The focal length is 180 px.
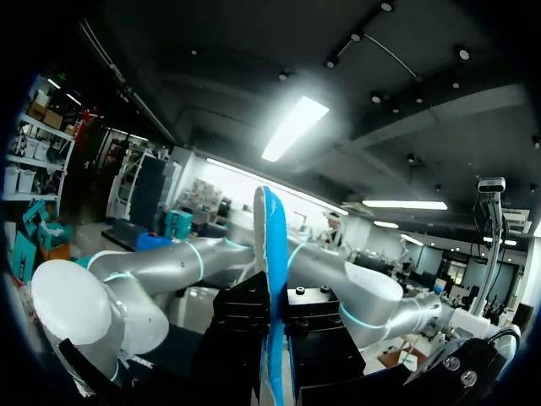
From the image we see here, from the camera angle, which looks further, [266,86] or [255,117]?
[255,117]

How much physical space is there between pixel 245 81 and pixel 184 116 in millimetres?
3190

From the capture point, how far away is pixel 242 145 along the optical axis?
5778mm

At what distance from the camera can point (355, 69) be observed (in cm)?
152.4

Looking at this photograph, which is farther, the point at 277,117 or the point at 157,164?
the point at 277,117

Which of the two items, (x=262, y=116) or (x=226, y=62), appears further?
(x=262, y=116)

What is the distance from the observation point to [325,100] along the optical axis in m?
2.349

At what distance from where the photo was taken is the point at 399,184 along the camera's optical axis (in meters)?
3.801

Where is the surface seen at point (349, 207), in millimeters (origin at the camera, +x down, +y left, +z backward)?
(-78, -2682, -6390)

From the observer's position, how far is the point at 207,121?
456.9cm

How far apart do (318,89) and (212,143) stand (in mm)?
4766

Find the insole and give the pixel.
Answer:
(272, 255)

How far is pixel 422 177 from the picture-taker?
3.123 meters

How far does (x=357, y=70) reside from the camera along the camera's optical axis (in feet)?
5.016

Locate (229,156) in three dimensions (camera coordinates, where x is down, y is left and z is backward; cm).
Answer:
(-189.7, 173.2, -595.3)

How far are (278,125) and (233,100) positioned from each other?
3.972 ft

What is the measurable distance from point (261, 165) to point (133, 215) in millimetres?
5075

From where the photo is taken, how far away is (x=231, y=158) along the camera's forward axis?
5966 mm
